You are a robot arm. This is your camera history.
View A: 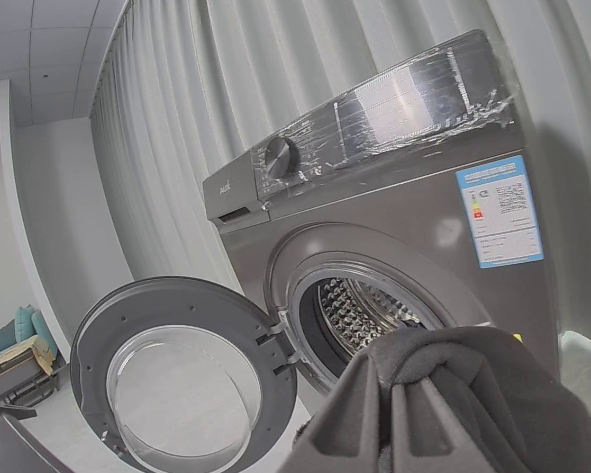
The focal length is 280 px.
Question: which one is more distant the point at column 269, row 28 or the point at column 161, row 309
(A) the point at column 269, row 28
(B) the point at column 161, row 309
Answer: A

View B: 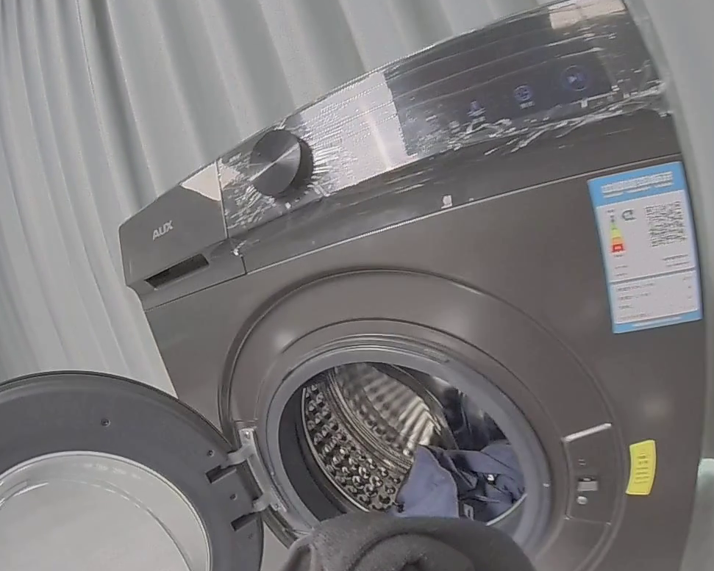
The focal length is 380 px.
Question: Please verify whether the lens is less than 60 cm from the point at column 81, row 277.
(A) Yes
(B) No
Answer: B

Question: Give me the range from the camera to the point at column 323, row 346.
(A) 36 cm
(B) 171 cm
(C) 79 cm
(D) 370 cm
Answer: A

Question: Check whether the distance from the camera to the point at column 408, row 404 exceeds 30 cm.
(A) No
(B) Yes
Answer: B

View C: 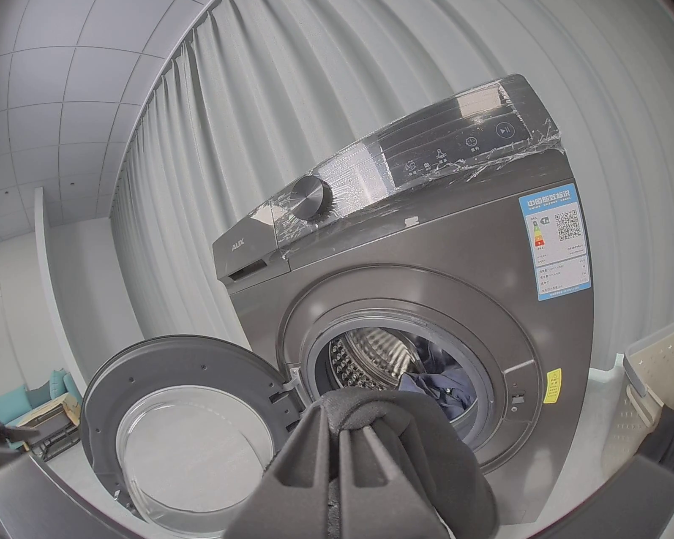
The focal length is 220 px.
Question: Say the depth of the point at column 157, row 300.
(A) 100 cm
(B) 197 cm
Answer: B

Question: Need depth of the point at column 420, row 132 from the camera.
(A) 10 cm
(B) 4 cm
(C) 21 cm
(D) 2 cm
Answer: C

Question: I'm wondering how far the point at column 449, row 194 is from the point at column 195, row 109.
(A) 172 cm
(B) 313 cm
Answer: A

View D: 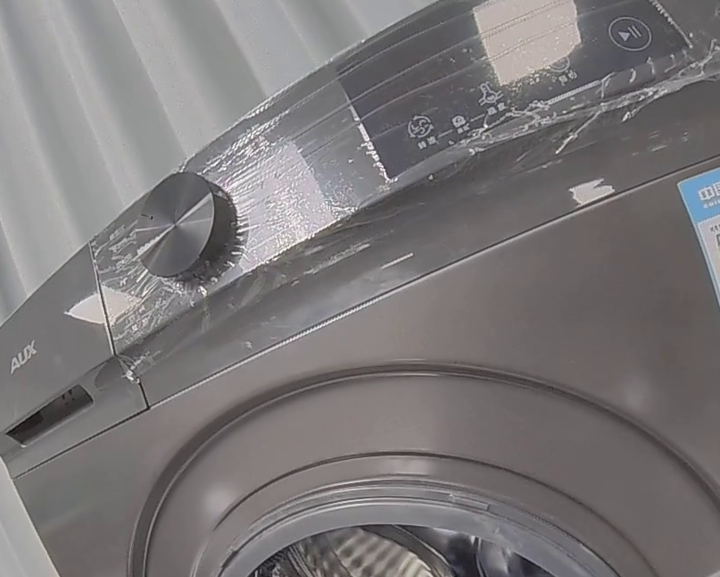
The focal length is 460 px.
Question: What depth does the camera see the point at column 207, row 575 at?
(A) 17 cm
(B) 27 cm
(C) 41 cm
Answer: B

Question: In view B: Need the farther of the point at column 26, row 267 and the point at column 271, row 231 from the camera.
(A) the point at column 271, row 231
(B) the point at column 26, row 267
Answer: B

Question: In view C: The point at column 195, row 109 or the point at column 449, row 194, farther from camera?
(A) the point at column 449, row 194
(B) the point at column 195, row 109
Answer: B

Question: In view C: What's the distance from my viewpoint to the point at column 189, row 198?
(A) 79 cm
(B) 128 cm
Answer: B

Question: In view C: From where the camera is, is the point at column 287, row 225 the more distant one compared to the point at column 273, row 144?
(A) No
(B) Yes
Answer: A

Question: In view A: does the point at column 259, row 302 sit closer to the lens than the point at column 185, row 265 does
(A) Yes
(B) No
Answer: A

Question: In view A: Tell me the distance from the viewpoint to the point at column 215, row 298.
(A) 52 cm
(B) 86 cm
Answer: A

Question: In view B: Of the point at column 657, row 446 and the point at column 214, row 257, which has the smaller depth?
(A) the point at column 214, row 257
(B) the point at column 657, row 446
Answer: B

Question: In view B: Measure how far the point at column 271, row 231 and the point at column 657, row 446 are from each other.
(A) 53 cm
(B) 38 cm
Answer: B

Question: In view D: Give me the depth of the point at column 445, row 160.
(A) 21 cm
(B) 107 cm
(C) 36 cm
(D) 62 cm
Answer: A

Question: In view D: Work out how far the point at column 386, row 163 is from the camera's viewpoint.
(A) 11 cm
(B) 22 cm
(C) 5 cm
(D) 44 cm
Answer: B

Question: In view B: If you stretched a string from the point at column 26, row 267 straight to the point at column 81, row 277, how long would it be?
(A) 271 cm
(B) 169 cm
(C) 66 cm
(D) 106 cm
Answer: C

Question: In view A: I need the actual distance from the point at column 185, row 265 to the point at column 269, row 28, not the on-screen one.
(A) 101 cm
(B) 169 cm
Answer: B

